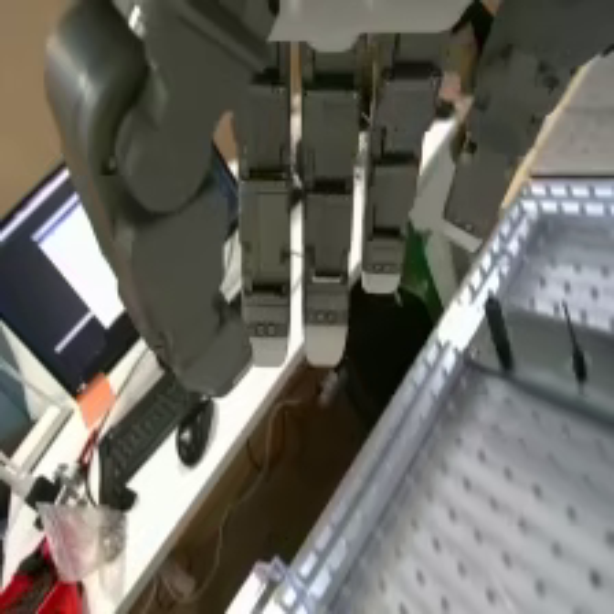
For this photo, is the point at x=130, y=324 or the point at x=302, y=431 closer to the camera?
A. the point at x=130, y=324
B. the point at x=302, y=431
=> A
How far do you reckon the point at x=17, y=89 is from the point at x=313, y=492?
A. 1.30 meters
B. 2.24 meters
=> B
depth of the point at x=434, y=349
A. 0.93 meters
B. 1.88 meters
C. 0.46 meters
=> C
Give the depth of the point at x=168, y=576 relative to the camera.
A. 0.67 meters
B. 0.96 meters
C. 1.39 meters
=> C
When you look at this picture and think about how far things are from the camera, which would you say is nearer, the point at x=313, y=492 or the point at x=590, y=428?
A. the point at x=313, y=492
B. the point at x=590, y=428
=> B
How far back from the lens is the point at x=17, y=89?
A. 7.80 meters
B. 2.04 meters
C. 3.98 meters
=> B
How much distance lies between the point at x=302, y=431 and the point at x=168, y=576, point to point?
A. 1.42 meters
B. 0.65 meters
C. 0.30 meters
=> B
